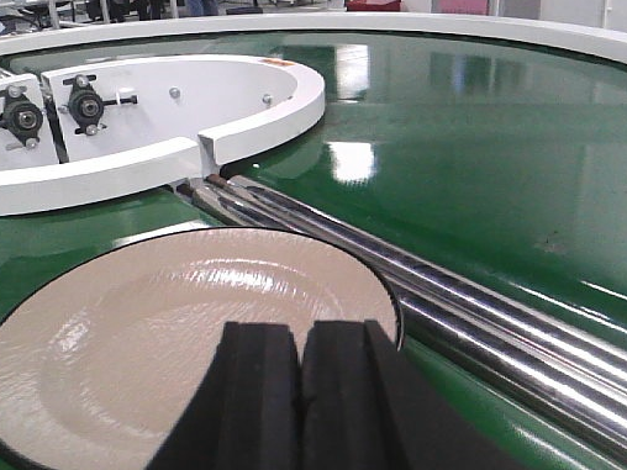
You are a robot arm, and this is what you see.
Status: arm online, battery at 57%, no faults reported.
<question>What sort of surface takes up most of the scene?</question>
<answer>It is a smooth, shiny green surface that looks like a conveyor belt.</answer>
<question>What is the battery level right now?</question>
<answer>57%</answer>
<question>which is nearer, point x=283, y=274 or the green belt @ x=494, y=174</question>
<answer>Point x=283, y=274 is closer to the camera.</answer>
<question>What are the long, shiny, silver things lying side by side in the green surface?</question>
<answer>Metal rollers or rods</answer>
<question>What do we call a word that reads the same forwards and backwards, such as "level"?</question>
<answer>A word that reads the same in both directions is called a palindrome.</answer>
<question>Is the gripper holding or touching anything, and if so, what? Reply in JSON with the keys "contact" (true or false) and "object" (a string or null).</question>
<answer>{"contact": true, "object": "flat beige disc with a dark edge"}</answer>
